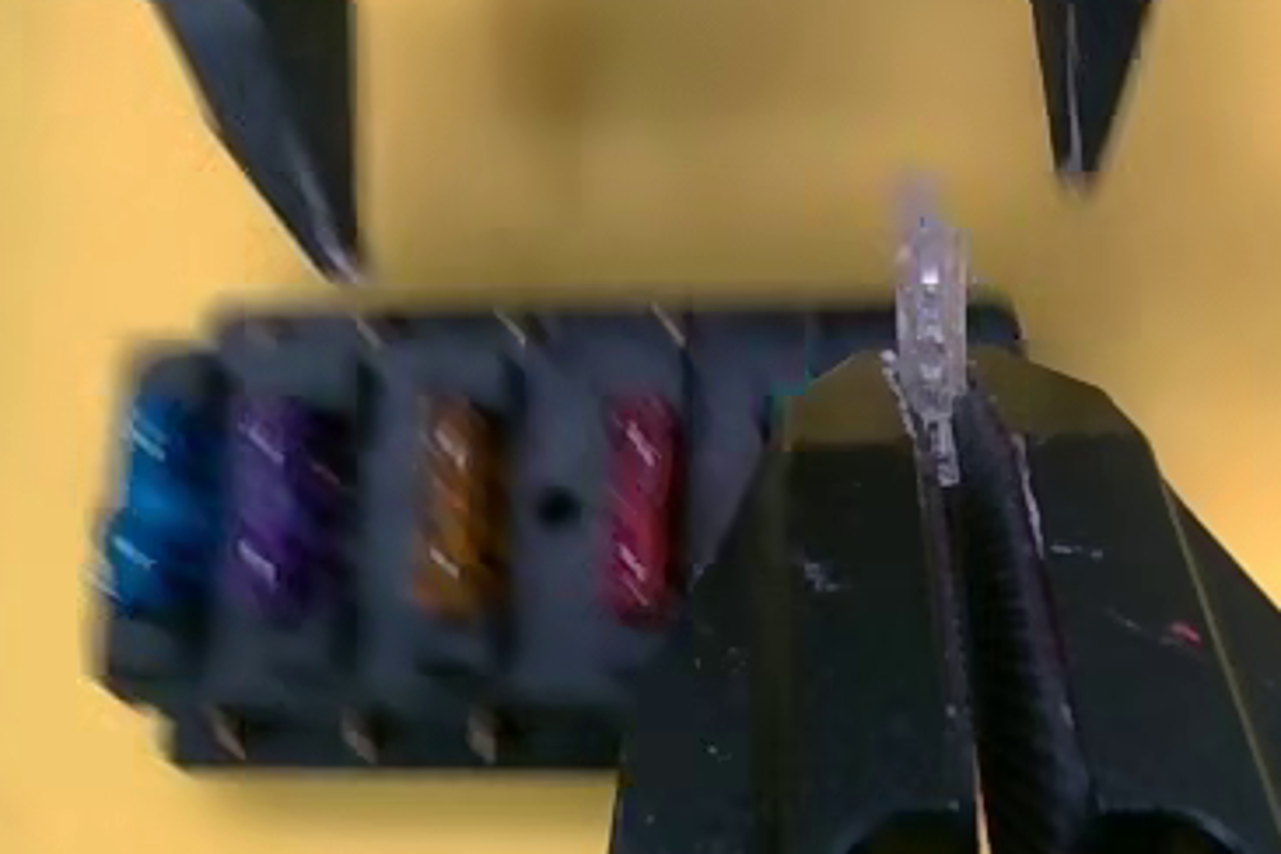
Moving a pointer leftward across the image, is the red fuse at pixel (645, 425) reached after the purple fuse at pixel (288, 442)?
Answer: no
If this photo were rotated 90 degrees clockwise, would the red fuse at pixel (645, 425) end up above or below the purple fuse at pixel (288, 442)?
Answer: below
